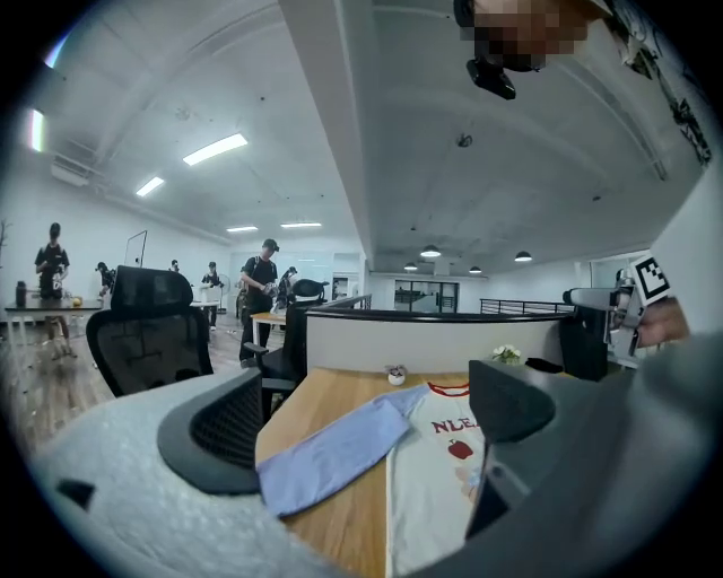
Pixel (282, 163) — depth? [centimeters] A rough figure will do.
The depth is 283 cm.
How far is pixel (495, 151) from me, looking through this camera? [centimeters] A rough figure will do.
201 cm or so.
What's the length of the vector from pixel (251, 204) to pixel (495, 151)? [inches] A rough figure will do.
Around 238 in, point to point.
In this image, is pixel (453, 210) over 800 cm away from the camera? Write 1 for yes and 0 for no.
0
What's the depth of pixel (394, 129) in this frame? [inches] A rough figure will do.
Looks like 78 in.
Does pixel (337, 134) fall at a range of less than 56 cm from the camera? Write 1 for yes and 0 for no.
0
